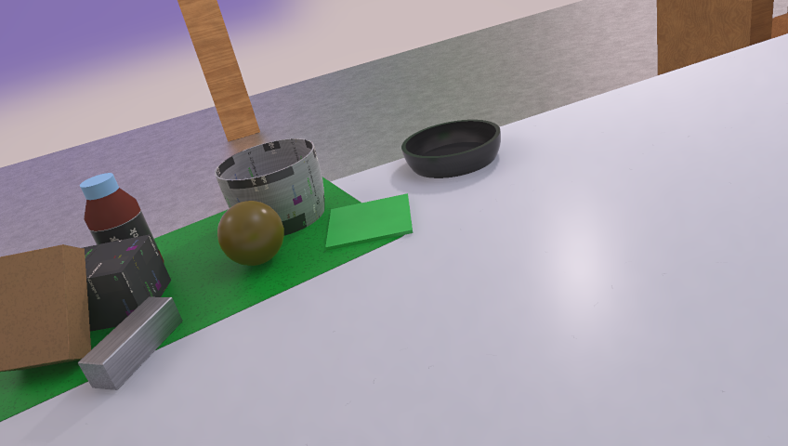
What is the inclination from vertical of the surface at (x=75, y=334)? 0 degrees.
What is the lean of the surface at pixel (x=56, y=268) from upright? 38 degrees.
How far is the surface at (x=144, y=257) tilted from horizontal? 90 degrees.
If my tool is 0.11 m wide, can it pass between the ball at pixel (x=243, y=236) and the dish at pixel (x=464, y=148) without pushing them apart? Yep.
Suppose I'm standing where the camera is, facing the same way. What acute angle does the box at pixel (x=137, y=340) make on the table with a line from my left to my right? 72 degrees.
